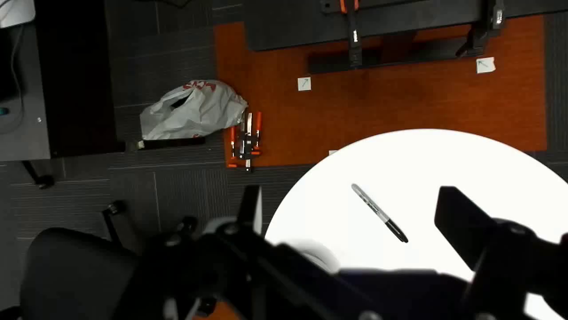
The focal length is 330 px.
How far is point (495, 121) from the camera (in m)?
1.181
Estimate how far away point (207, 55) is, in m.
1.415
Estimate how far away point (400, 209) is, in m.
0.574
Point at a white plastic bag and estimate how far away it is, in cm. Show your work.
Location: (178, 118)
Endpoints: (140, 116), (246, 101)
Size in pixels = sqrt((246 - 140)^2 + (116 - 101)^2) = 107 px
Actual size ≈ 44.8 cm
Distance = focal length * actual size / size in pixels = 330 * 44.8 / 107 = 138.2 cm
